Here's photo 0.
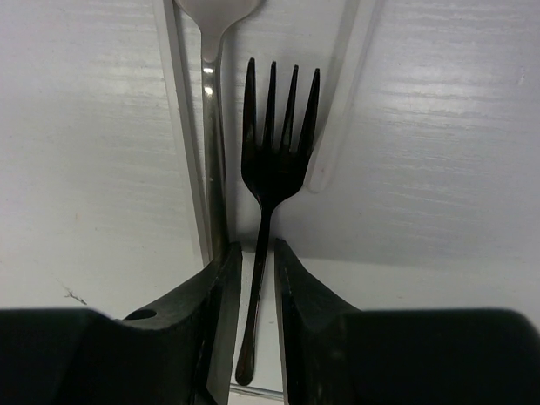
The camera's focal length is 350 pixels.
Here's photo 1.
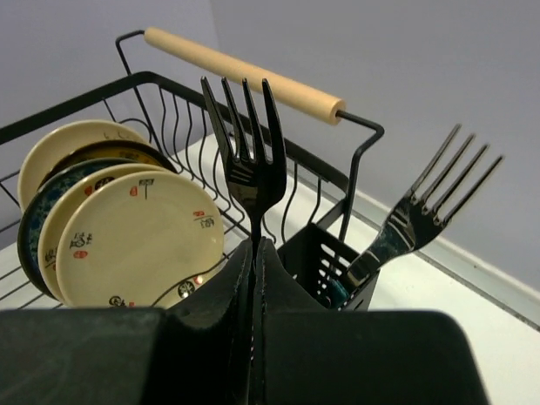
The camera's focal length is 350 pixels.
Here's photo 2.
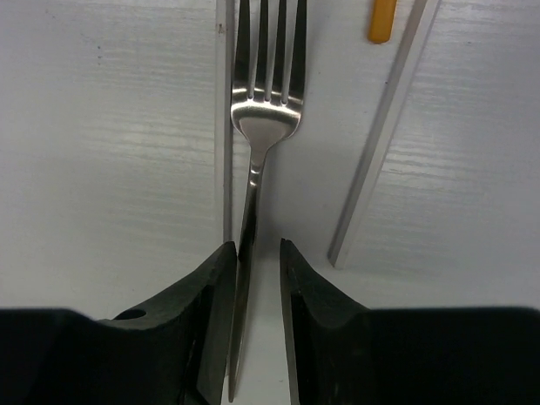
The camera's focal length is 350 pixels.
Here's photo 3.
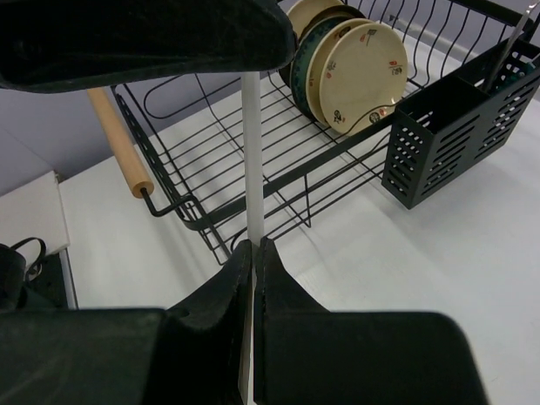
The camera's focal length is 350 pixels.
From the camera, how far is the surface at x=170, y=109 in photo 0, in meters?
Approximately 0.120 m.
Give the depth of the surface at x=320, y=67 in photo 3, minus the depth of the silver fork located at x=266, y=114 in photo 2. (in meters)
0.322 m.
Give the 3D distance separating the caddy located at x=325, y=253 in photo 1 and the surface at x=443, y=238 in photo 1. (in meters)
Approximately 0.248 m.
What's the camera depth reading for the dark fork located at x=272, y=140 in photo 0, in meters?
Approximately 0.118 m.
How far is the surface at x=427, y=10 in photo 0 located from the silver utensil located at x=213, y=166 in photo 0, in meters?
Approximately 0.083 m.
